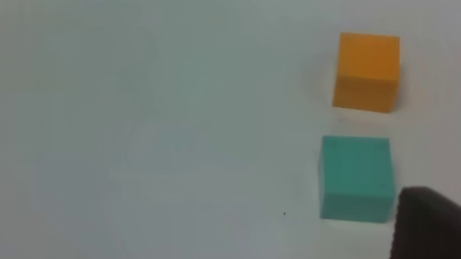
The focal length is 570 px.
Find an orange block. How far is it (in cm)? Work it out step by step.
Pixel: (369, 71)
Opposite edges: (364, 109), (373, 35)
Size in the image = √((373 - 364)² + (109 - 35)²) = 75 px
Actual size ≈ 5.3 cm
Depth = focal length × actual size / size in the image = 570 × 5.3 / 75 = 40.3 cm
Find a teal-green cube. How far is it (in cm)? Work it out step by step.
Pixel: (359, 192)
Opposite edges: (357, 137), (357, 220)
Size in the image = 220 - 137 = 83 px
Actual size ≈ 5.1 cm
Depth = focal length × actual size / size in the image = 570 × 5.1 / 83 = 35.0 cm
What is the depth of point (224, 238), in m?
0.364
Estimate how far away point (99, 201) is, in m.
0.390
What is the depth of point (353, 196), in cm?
34.1
